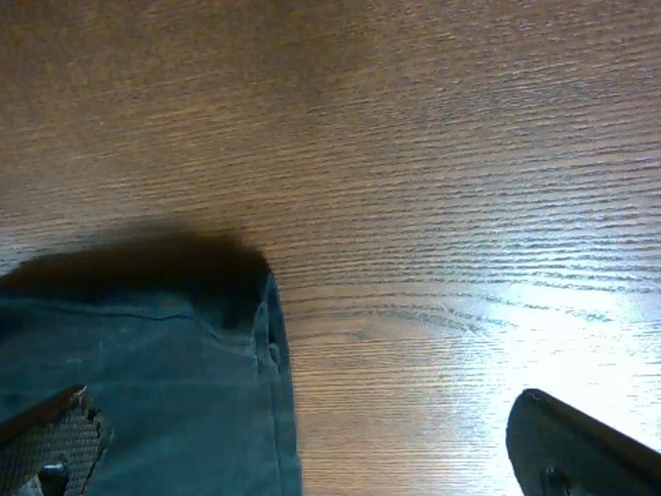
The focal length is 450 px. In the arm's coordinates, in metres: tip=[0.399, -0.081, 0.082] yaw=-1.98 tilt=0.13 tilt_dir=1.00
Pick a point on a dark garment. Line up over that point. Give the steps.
Dark garment: pixel (176, 353)
Where the gripper would land: (333, 244)
Gap right in the image ~ -0.071 m
Gap up in the image ~ -0.059 m
Image right, in the arm's axes = (cos(yaw), sin(yaw)) = (cos(-1.98), sin(-1.98)) = (-0.398, -0.917)
Image up, in the arm's axes = (-sin(yaw), cos(yaw)) = (0.917, -0.398)
Move = gap right * image right + gap up * image up = -0.071 * (-0.398, -0.917) + (-0.059) * (0.917, -0.398) = (-0.026, 0.089) m
New position = tip + move = (0.399, -0.081) + (-0.026, 0.089) = (0.373, 0.008) m
Distance to move = sqrt((-0.026)**2 + 0.089**2) = 0.093 m
Lined up before moving (within 0.02 m)? 0.093 >= 0.02, so no
